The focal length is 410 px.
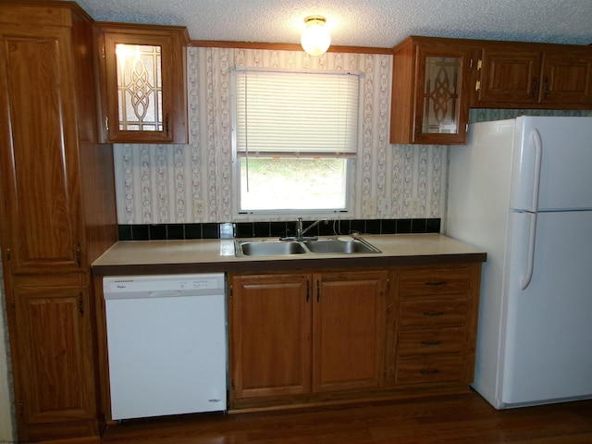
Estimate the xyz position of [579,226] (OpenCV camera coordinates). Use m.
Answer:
(1.60, 0.02, 2.33)

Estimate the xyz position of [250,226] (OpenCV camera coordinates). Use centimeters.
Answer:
(-32, 3, 290)

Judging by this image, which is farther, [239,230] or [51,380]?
[239,230]

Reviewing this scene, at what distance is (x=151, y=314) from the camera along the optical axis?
7.28 feet

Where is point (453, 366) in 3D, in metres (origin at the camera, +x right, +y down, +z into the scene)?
(0.99, 0.91, 2.60)

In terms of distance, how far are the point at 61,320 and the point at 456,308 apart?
224cm

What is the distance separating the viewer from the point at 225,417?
2410 millimetres

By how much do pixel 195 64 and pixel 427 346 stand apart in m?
2.34

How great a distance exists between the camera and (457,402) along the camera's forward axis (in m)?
2.57

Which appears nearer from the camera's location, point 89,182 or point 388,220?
point 89,182

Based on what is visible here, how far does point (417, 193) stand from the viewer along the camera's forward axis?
3.09 meters

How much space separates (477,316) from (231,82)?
2190 millimetres

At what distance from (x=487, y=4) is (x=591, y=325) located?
75.7 inches

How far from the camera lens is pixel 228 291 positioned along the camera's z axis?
91.0 inches

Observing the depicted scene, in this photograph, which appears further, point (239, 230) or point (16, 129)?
point (239, 230)

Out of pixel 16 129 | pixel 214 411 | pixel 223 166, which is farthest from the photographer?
pixel 223 166

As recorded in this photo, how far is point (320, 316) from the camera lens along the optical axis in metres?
2.42

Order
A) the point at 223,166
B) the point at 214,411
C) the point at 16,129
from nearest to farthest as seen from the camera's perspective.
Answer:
the point at 16,129 < the point at 214,411 < the point at 223,166

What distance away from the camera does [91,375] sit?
2188 mm

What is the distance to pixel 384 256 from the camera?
95.0 inches

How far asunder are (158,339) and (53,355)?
529 millimetres

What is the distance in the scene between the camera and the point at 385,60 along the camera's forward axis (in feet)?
9.52

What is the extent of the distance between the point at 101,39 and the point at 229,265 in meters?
1.45
